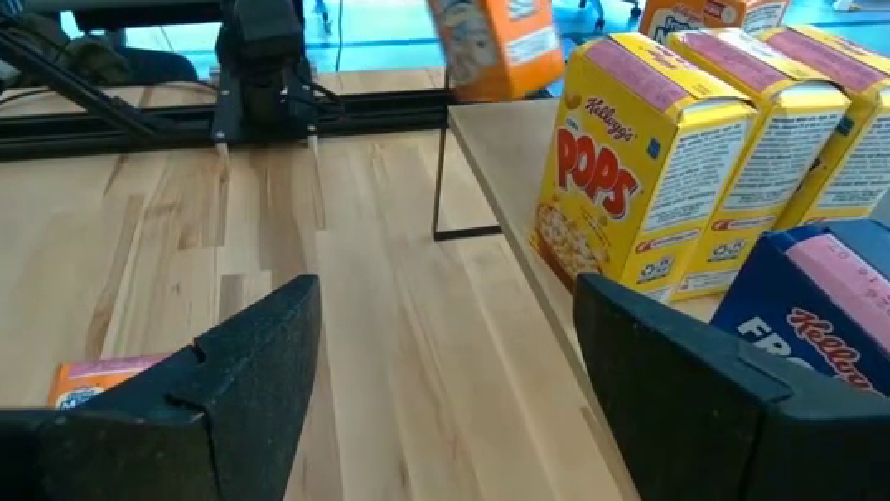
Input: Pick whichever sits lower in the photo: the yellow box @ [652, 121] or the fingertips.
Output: The fingertips.
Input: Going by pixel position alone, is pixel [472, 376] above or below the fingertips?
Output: Below.
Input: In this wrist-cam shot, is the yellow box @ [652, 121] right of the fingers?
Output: Yes.
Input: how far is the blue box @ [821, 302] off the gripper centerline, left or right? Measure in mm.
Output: Right by 94 millimeters.
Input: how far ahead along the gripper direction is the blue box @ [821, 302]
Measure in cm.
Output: Approximately 2.1 centimeters.
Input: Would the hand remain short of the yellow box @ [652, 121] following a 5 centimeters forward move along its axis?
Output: Yes.
